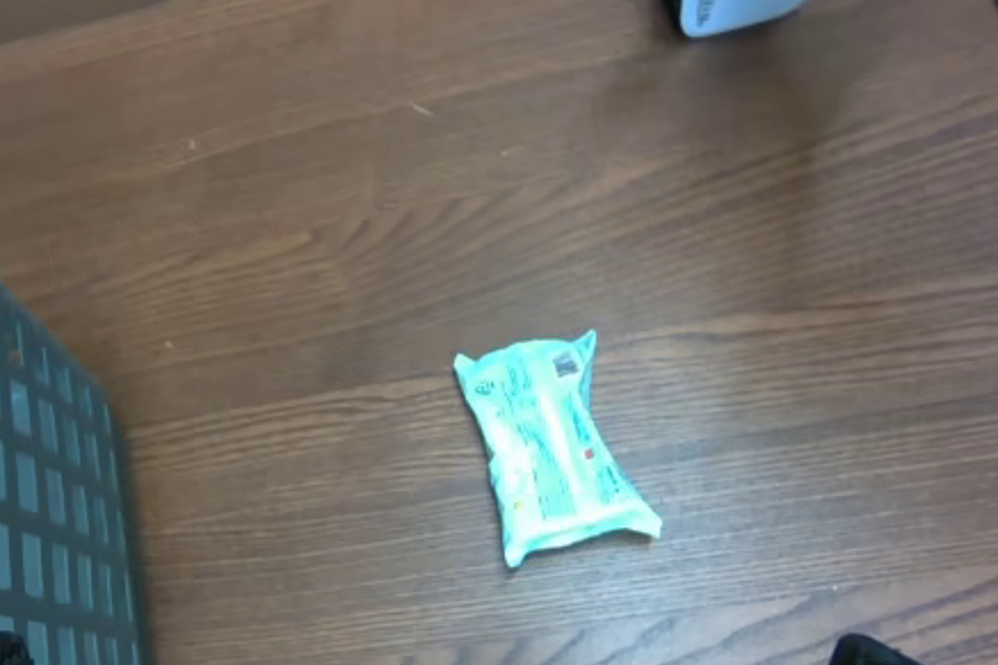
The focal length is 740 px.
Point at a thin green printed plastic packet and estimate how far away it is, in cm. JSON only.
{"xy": [567, 499], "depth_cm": 39.1}
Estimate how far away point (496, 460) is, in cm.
41.3
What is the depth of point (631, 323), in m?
0.45
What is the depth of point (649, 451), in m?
0.42
